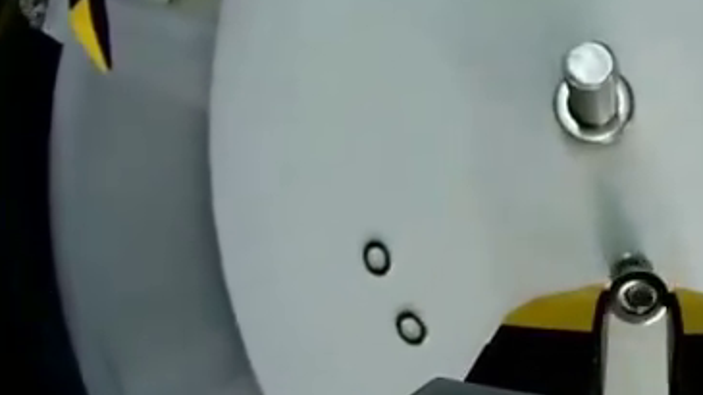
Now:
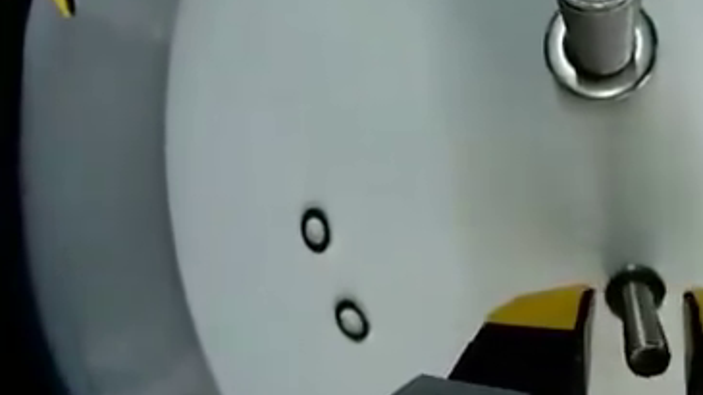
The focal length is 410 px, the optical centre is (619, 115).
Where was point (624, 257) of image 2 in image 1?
[625, 263]
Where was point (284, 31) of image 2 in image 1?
[332, 98]
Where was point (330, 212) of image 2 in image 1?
[389, 242]
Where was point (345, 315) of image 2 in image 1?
[405, 324]
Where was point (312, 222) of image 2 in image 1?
[373, 251]
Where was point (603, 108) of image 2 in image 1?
[599, 149]
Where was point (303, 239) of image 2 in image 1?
[365, 266]
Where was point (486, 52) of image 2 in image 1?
[508, 113]
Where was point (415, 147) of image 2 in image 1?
[458, 187]
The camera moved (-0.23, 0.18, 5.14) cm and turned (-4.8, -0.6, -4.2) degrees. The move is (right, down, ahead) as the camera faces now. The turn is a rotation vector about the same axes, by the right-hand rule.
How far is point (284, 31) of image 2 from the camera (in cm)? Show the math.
In image 1: (332, 98)
Lens distortion: too large to triangulate
Estimated depth: about 14.6 cm
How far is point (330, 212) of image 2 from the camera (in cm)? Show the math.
In image 1: (389, 242)
Lens distortion: too large to triangulate
Estimated depth: about 13.4 cm
